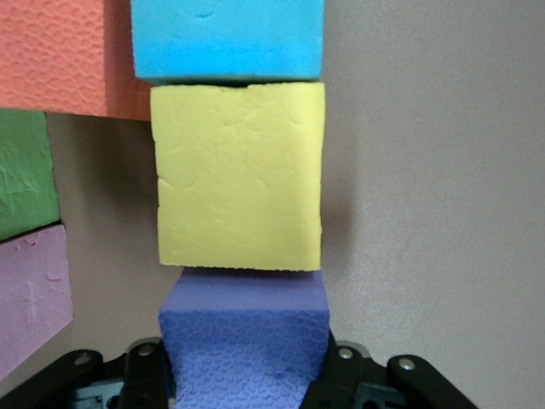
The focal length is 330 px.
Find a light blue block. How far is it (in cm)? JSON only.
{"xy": [188, 42], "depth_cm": 10.0}
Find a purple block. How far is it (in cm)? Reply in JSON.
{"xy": [244, 331], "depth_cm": 11.6}
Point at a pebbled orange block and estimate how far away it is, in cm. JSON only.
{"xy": [66, 48], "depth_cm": 10.3}
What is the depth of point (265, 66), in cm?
10.0
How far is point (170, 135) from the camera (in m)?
0.109
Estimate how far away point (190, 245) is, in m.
0.117
